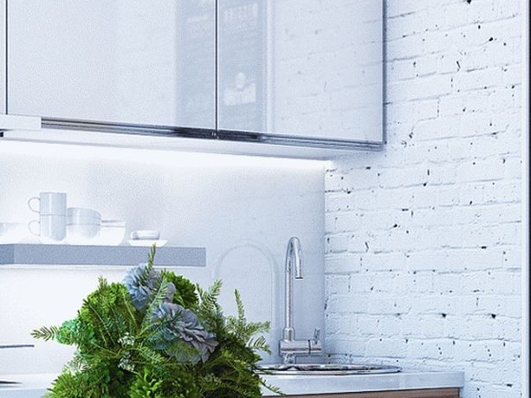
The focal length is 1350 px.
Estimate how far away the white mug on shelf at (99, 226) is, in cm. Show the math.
Opposite edges: (66, 225), (125, 227)
Real size ≈ 16.7 cm
Size in pixels = √((125 - 66)² + (227 - 225)²) = 59 px
Distance = focal length × real size / size in pixels = 1350 × 16.7 / 59 = 382.1 cm
